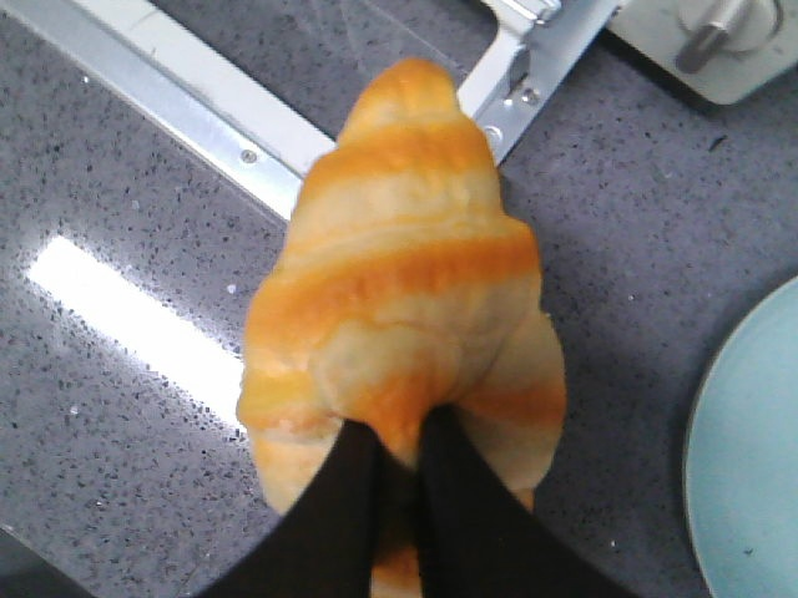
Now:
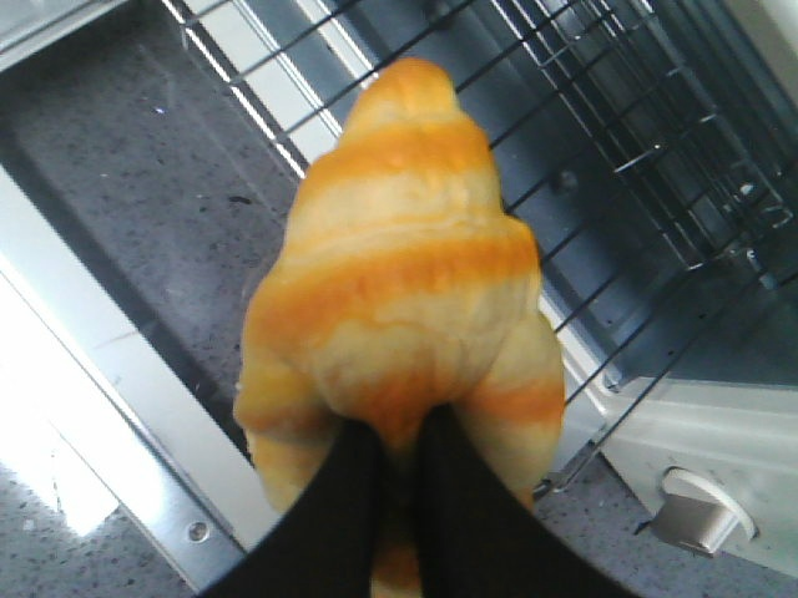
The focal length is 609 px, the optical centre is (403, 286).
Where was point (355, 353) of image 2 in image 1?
moved
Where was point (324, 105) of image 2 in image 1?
out of view
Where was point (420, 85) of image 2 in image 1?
moved
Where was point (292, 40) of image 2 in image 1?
out of view
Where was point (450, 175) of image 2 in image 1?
moved
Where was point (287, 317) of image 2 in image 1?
moved
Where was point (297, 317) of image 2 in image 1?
moved
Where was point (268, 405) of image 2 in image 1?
moved
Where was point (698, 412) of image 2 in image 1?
out of view
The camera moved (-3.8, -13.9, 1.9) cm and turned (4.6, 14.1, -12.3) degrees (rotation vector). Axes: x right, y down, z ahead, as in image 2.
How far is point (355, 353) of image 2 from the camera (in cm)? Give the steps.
Same point in image 1: it moved, so can't triangulate
Depth: about 10.4 cm
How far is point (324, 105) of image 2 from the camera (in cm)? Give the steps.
Same point in image 1: out of view, so can't triangulate
Depth: about 24.3 cm
